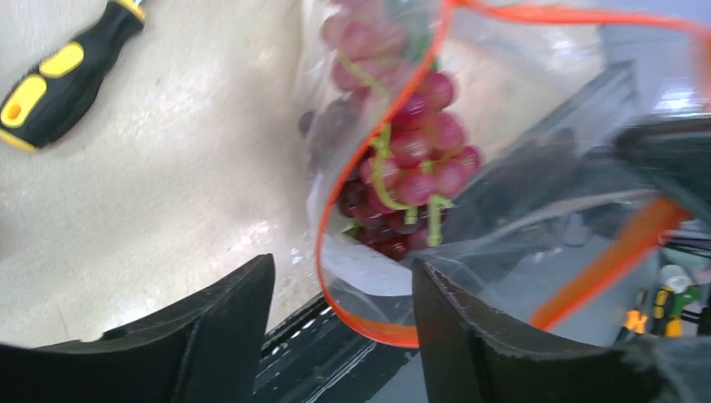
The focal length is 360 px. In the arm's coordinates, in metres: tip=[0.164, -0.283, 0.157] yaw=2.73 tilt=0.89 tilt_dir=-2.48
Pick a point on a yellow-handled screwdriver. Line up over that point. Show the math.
Yellow-handled screwdriver: pixel (50, 100)
Going straight down, the gripper lands at: (248, 218)
Gap right in the picture ≈ -0.111 m
Gap up in the picture ≈ 0.074 m
Picture right, in the arm's axes = (cos(yaw), sin(yaw)) = (cos(2.73), sin(2.73)) = (-0.916, 0.400)
Picture up, in the arm's axes = (-sin(yaw), cos(yaw)) = (-0.400, -0.916)
Move = gap right × picture right + gap up × picture up = -0.111 × (-0.916, 0.400) + 0.074 × (-0.400, -0.916) = (0.072, -0.112) m
Goal = tip + move = (0.164, -0.283) + (0.072, -0.112) = (0.236, -0.395) m
Length of the move = √(0.072² + (-0.112)²) = 0.133 m
Already lined up (within 0.02 m)? 0.133 ≥ 0.02, so no
